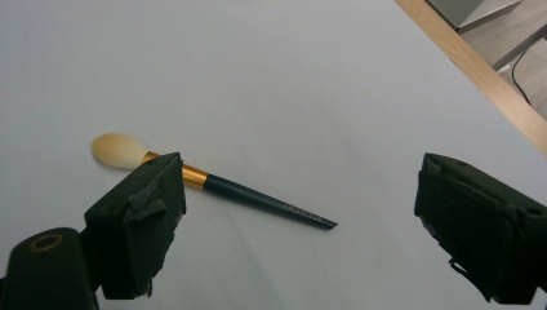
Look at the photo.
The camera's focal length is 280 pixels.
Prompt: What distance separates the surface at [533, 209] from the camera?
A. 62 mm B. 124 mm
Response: A.

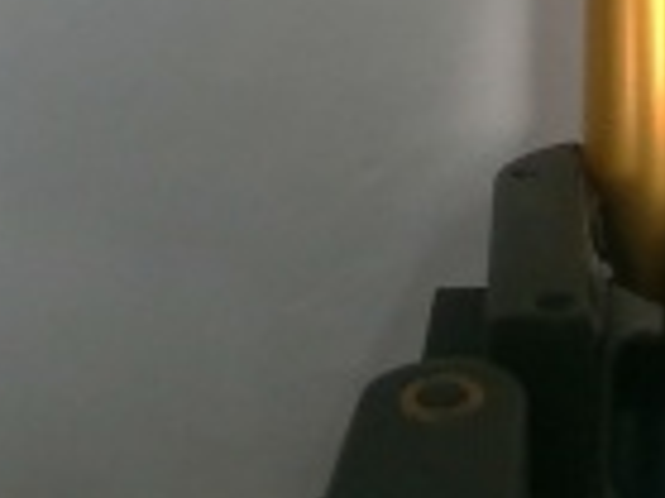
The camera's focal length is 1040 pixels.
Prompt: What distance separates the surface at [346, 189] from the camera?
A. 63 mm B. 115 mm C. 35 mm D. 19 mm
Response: B.

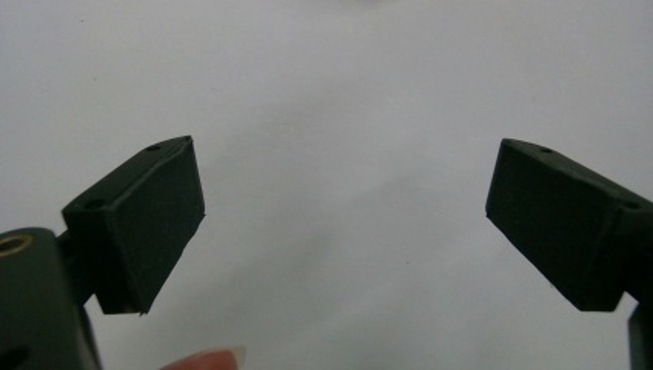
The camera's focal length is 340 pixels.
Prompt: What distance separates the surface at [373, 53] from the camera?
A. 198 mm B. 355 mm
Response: A.

